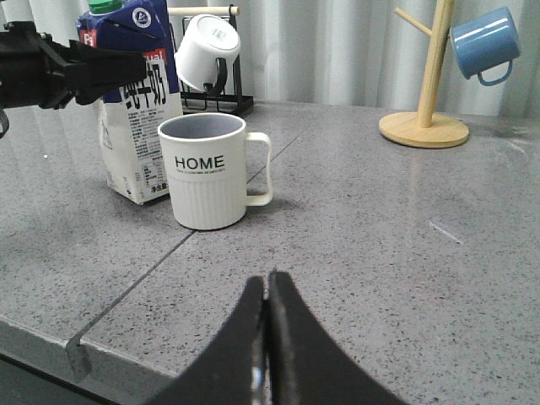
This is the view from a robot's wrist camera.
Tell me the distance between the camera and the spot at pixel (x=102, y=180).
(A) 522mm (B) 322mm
A
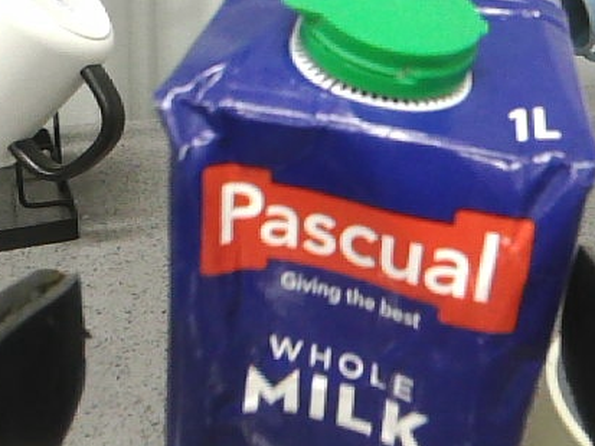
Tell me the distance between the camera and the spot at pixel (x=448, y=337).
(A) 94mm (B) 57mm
A
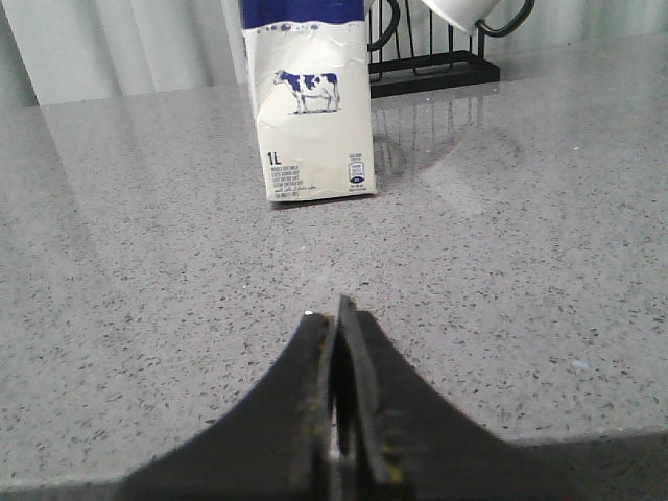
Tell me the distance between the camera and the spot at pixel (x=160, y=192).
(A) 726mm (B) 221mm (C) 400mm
C
